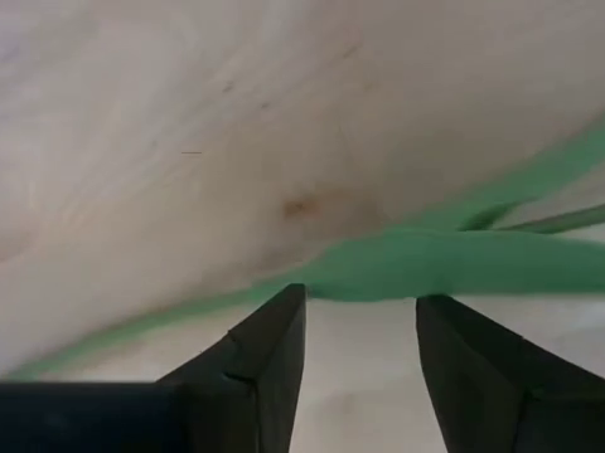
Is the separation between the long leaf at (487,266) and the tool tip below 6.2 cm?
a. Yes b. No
a
